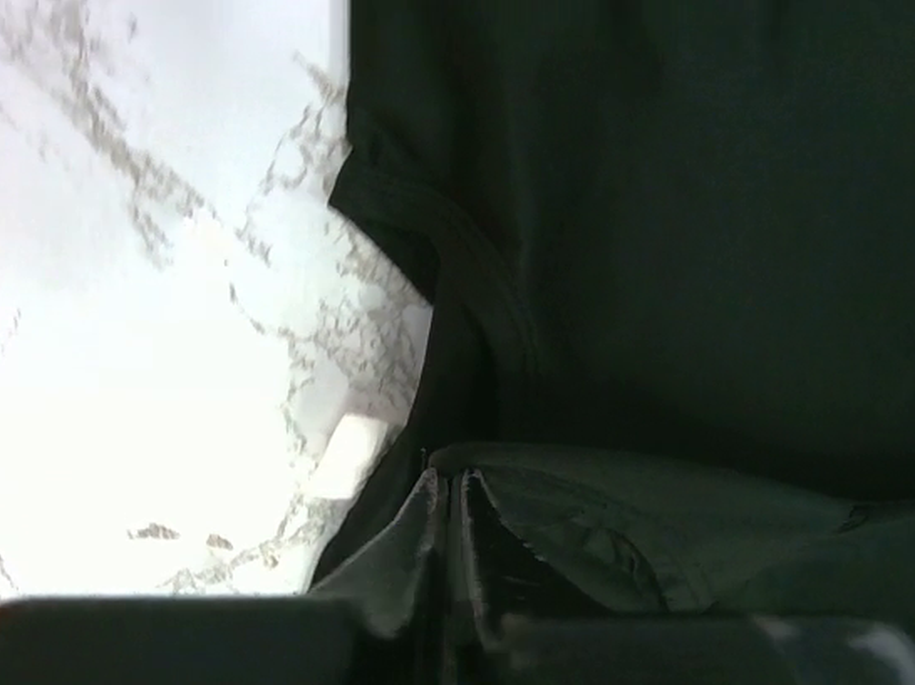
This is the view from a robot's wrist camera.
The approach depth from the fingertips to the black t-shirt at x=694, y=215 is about 9.2 cm.
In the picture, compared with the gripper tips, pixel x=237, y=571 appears lower.
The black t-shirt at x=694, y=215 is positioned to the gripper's right.
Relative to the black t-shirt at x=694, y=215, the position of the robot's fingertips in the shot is lower.
